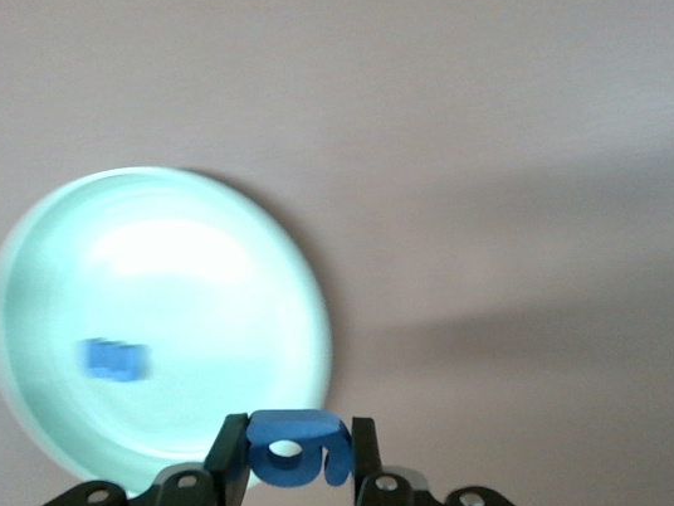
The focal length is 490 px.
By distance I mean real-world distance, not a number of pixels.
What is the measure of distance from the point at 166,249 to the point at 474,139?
0.186 metres

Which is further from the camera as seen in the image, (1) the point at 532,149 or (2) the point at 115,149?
(2) the point at 115,149

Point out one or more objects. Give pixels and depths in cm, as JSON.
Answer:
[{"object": "green plate", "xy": [50, 268], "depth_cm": 29.3}]

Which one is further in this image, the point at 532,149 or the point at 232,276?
the point at 232,276

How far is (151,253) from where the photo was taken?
289 mm

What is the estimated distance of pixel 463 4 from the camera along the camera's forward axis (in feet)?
0.847

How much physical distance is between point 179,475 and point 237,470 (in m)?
0.023

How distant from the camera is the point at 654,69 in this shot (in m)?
0.251

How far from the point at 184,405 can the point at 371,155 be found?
19.0 cm

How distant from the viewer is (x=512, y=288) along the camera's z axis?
10.72 inches

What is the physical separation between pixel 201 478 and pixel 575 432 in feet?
0.784

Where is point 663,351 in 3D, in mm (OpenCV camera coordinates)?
(180, 55, 267)

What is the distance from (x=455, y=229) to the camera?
0.893ft

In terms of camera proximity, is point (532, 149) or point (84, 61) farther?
point (84, 61)

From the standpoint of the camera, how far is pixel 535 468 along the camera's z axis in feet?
0.930

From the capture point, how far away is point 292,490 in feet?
0.993

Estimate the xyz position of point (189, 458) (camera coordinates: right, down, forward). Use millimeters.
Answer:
(-93, 129, 298)

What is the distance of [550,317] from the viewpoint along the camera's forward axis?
27.2 cm
